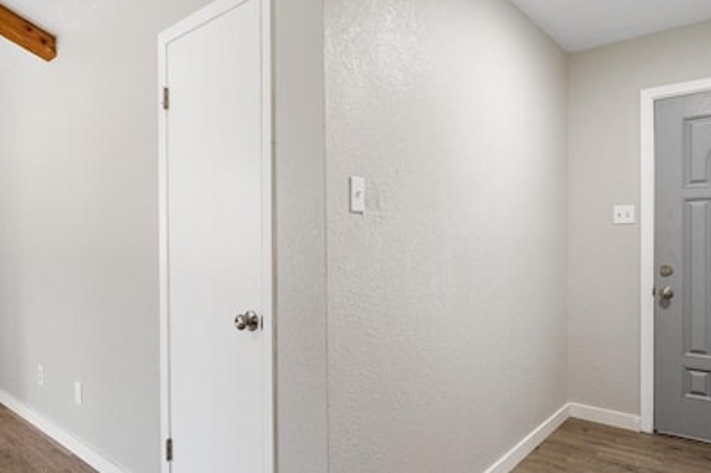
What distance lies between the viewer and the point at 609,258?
3.16m

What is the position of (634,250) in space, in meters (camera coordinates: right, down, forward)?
(1.77, 0.10, 3.06)

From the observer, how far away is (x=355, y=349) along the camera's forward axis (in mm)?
1557

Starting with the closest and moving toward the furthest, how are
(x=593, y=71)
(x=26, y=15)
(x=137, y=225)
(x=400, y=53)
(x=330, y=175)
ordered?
(x=330, y=175), (x=400, y=53), (x=137, y=225), (x=26, y=15), (x=593, y=71)

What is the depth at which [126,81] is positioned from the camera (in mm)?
2312

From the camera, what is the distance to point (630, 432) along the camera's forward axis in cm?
299

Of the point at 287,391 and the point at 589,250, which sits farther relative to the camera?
the point at 589,250

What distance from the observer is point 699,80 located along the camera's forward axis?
2886 millimetres

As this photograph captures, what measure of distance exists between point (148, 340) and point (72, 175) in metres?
1.22

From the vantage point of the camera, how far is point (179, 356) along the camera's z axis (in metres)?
1.95

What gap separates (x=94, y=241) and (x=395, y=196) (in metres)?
1.77

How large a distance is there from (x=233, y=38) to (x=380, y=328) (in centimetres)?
120

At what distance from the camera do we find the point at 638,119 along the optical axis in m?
3.08

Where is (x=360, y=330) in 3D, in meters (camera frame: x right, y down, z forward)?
(0.01, 0.33, 1.58)

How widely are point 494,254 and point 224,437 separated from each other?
1553 mm

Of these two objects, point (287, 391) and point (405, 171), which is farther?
point (405, 171)

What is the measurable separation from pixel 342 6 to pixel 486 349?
1.69 meters

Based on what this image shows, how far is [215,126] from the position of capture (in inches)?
71.4

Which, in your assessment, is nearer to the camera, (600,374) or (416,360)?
(416,360)

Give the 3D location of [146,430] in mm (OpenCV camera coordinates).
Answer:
(-1009, 941, 2149)

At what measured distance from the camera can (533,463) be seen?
2576 millimetres

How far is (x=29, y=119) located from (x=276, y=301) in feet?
8.98

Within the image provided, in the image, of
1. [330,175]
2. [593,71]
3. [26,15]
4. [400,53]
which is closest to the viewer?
[330,175]
